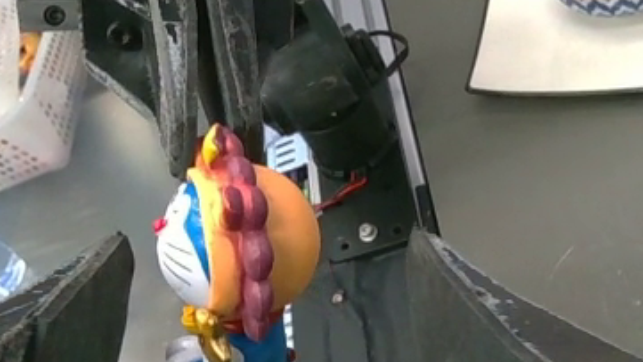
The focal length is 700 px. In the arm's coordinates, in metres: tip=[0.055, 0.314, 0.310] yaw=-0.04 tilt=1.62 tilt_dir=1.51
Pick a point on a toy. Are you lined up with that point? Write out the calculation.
Toy: at (237, 229)
Where the gripper would land if it went straight down: (269, 248)
Gap right in the image ≈ 0.012 m, ignoring height (the point only appears left of the landing spot because of the viewpoint)
Gap up in the image ≈ -0.022 m, ignoring height (the point only appears above the landing spot because of the viewpoint)
Image right, in the arm's axes = (cos(yaw), sin(yaw)) = (cos(-0.04), sin(-0.04)) = (0.999, -0.040)
Image up, in the arm's axes = (-sin(yaw), cos(yaw)) = (0.040, 0.999)
Move = gap right · image right + gap up · image up = 0.012 · (0.999, -0.040) + (-0.022) · (0.040, 0.999) = (0.011, -0.022) m
Target = tip + move = (0.055, 0.314) + (0.011, -0.022) = (0.066, 0.292) m
Length of the move = √(0.011² + (-0.022)²) = 0.025 m
Lined up (within 0.02 m)? 0.025 ≥ 0.02, so no
